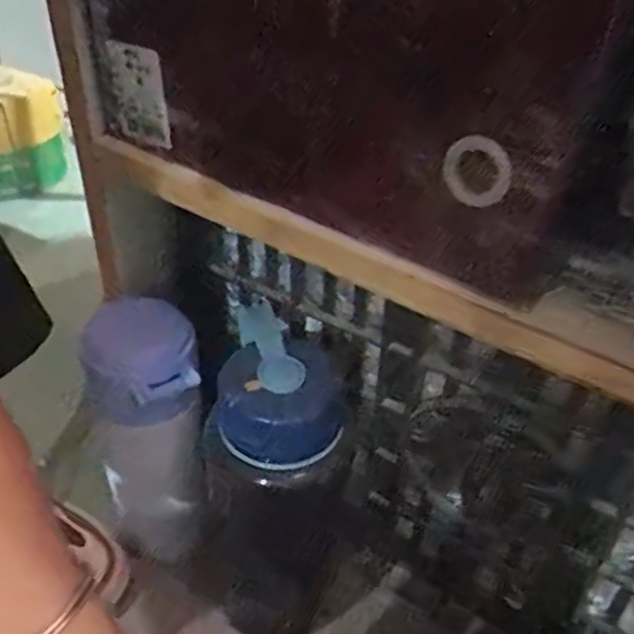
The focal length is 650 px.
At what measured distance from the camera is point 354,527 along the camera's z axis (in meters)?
0.49

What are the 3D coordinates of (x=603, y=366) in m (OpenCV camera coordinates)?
(0.110, 0.019, 0.251)

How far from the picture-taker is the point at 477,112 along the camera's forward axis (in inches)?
10.29

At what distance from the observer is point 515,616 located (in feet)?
1.50

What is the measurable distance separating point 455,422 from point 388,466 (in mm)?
74

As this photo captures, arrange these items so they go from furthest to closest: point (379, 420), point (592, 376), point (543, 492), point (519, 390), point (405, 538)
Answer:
point (405, 538) > point (379, 420) > point (543, 492) > point (519, 390) > point (592, 376)

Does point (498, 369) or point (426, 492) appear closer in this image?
point (498, 369)

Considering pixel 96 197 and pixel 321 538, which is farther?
pixel 321 538

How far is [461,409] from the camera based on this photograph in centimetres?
38.6

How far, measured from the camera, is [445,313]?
0.28 metres

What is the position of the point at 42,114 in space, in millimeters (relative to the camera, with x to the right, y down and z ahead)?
(-391, -289, 933)

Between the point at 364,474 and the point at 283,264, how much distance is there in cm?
16.4

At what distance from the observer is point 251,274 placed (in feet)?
1.39

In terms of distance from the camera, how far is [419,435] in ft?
1.38

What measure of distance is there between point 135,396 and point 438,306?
200 millimetres

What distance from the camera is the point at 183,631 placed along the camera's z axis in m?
0.46

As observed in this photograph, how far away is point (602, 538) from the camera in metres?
0.38

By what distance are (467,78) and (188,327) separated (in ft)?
0.80

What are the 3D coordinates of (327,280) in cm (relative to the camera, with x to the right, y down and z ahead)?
(0.7, -2.2, 39.1)

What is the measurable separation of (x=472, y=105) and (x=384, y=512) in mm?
309

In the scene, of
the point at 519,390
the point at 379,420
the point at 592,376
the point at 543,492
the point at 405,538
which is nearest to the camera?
the point at 592,376

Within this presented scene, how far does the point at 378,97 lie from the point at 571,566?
30.4cm

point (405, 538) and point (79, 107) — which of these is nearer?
point (79, 107)
